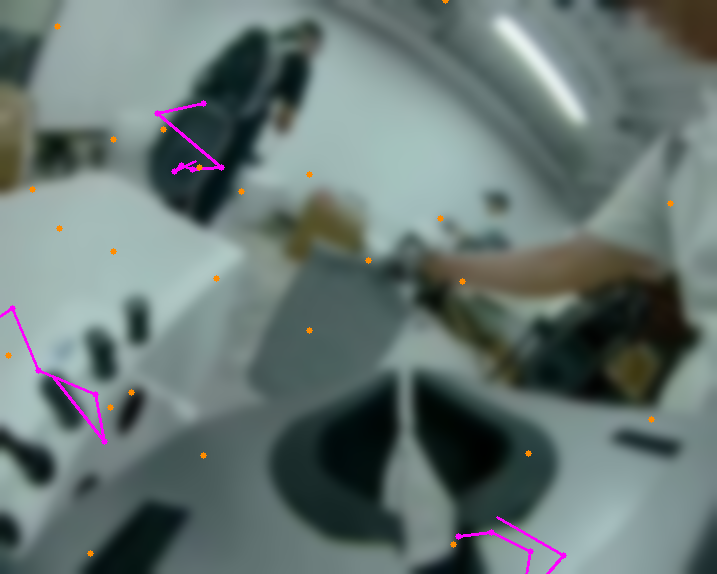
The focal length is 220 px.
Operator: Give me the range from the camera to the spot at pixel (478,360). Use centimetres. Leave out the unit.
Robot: 218
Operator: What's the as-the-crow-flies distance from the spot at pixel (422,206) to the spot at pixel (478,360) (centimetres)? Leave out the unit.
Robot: 194
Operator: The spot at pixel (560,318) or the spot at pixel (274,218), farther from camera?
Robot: spot at pixel (274,218)
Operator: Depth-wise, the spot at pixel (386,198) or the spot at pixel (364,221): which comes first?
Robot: spot at pixel (364,221)
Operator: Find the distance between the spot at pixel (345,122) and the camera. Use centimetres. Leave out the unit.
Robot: 216
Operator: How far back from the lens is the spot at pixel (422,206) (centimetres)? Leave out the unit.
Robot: 260
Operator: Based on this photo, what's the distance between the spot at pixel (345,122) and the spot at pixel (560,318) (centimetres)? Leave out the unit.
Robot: 314
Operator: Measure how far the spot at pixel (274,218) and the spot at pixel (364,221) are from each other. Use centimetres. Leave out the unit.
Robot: 111
